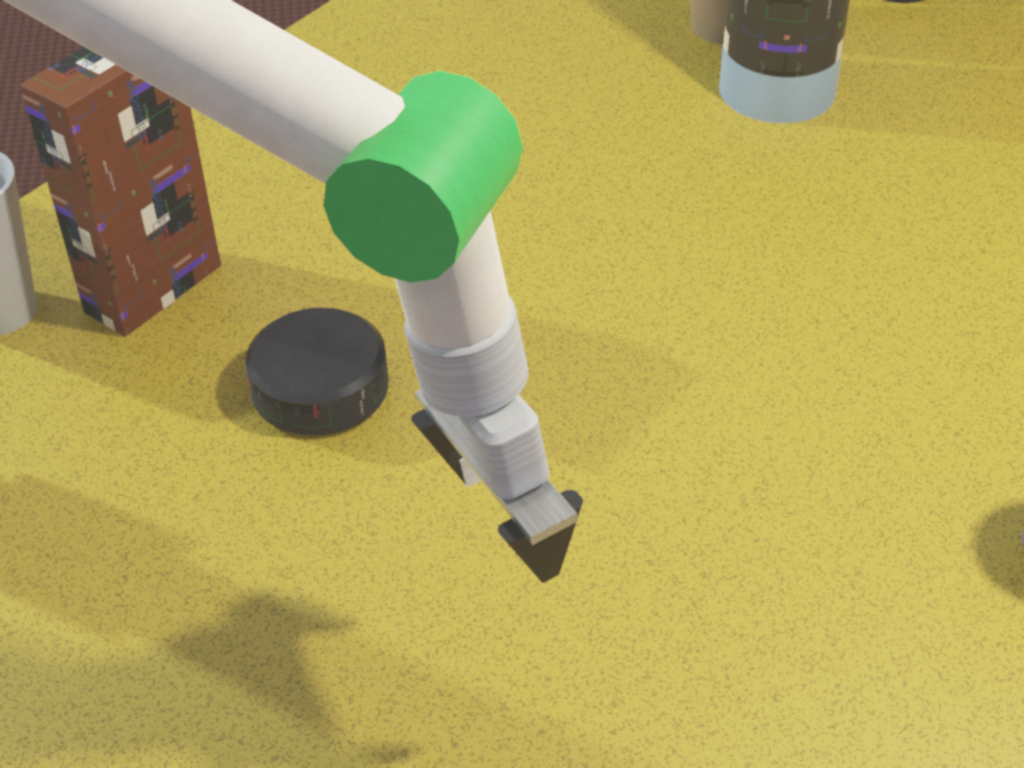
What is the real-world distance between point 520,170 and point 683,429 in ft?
0.912

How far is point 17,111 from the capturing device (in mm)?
2406

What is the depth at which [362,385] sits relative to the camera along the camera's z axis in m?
0.932

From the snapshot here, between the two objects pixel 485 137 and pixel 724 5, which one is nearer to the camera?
pixel 485 137

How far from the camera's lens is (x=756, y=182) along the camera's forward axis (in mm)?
1117

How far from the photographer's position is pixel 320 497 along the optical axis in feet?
2.991

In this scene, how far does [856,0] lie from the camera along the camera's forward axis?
50.72 inches

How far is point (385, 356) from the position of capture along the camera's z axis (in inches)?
37.51

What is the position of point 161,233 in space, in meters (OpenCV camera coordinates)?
(-0.223, -0.096, 0.998)

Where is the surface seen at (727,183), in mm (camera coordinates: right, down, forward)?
(153, -143, 1117)

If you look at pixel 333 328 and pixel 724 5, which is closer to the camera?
pixel 333 328

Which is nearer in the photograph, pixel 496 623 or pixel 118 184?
pixel 496 623

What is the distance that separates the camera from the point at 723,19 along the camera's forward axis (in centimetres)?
122.6

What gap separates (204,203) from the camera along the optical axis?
1.020 m

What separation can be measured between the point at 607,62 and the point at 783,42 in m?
0.162

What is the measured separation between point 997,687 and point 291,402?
1.387ft

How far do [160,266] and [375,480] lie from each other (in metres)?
0.217
